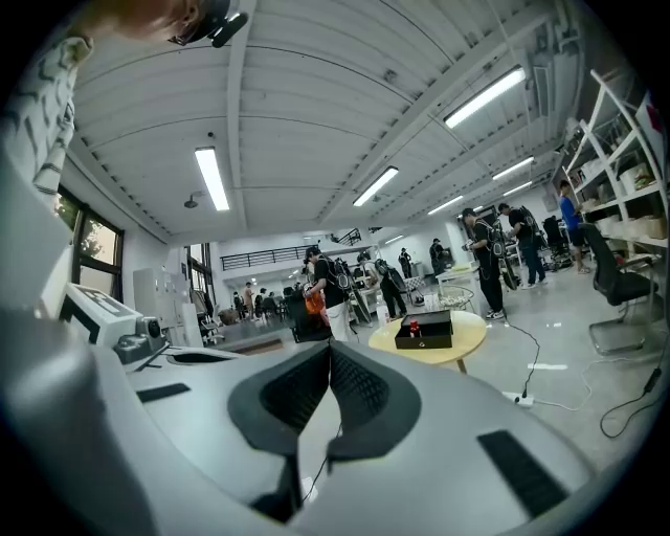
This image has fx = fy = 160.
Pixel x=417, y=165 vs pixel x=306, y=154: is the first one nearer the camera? No.
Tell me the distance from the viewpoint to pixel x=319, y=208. It's about 3.73 metres away.
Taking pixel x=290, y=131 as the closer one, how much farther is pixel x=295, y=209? by 1.99 metres
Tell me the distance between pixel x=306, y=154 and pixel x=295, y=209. Somewhere around 1.65 metres.
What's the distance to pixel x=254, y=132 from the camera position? Estimated at 1.37 metres.
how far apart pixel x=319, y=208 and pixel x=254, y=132 About 2.42 metres, straight-line.
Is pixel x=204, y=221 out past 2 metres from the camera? Yes.
